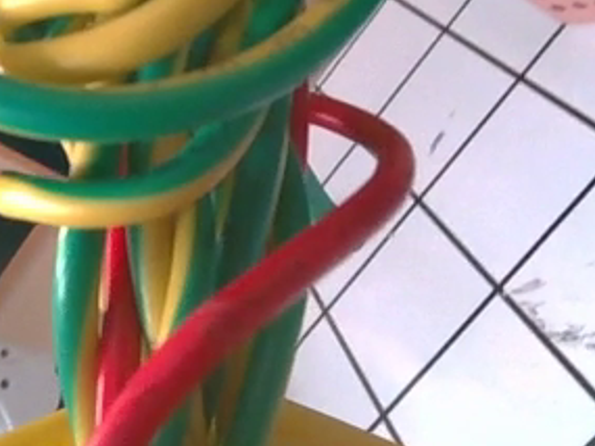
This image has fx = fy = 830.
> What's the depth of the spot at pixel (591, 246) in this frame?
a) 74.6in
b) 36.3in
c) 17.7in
c) 17.7in
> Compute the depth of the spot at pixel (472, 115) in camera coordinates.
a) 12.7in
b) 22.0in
b) 22.0in
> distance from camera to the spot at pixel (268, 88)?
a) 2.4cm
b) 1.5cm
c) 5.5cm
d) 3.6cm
c) 5.5cm
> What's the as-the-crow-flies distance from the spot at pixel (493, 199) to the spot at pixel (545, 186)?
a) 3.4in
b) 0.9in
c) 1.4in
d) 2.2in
c) 1.4in
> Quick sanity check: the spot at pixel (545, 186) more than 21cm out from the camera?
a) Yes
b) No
a) Yes
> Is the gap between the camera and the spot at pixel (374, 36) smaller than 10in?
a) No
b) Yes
a) No
